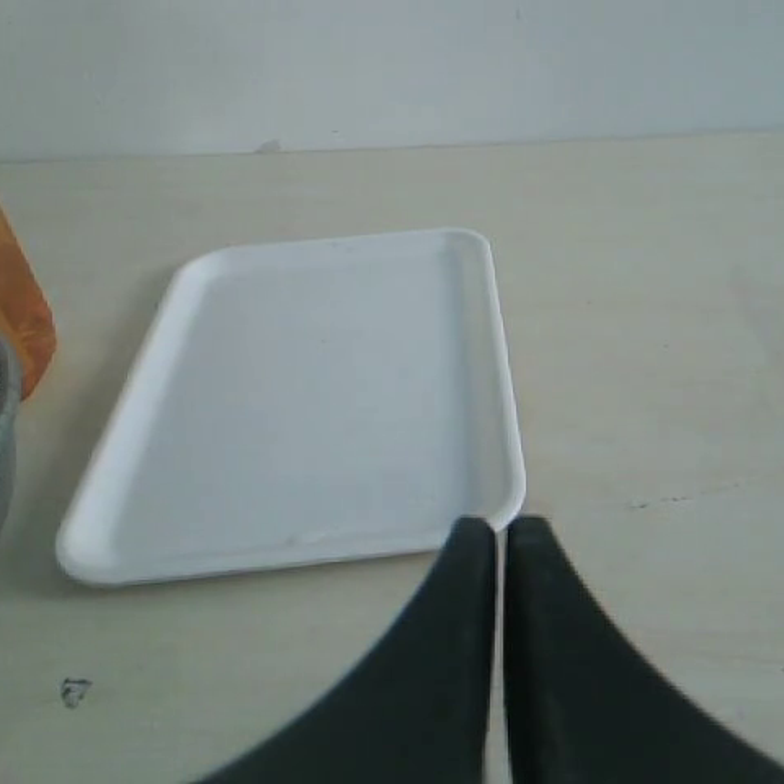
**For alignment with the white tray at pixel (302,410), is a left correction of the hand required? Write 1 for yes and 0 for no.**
1

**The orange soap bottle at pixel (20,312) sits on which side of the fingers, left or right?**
Left

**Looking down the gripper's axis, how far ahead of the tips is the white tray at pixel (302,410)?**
268 mm

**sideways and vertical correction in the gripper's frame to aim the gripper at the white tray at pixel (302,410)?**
Left: 100 mm, down: 94 mm

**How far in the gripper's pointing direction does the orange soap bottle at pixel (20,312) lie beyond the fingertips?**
303 mm

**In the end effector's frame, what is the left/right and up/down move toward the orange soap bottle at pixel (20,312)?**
Left: 249 mm, down: 53 mm

